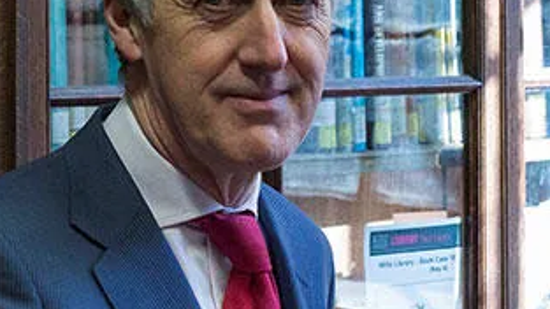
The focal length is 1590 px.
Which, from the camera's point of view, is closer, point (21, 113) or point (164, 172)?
point (164, 172)

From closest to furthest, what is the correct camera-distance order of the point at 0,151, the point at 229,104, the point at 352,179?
the point at 229,104
the point at 0,151
the point at 352,179

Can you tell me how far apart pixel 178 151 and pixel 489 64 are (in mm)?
1112

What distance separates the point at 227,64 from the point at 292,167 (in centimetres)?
95

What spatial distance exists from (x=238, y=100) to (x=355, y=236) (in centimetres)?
104

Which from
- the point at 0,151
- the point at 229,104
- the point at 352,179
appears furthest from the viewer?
the point at 352,179

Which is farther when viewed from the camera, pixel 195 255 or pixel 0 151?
pixel 0 151

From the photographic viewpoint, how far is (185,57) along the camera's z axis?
1568 millimetres

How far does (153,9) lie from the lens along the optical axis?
158 centimetres

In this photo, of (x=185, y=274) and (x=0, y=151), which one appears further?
(x=0, y=151)

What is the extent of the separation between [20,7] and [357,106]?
2.45ft

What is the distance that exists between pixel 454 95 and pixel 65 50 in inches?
28.1

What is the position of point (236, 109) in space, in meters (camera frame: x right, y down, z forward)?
(-0.04, -0.04, 1.57)

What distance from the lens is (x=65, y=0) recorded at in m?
2.23

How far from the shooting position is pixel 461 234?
264 centimetres

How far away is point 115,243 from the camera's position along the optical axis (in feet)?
5.02

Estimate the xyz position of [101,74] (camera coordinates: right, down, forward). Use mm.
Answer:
(-247, -113, 2249)

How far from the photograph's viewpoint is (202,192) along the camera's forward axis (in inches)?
63.9

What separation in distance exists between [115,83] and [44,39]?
0.22 m

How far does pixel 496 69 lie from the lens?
263 cm

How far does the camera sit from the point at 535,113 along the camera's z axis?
108 inches

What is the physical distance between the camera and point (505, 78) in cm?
264

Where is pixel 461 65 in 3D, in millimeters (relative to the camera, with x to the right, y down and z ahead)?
(305, -146, 2633)
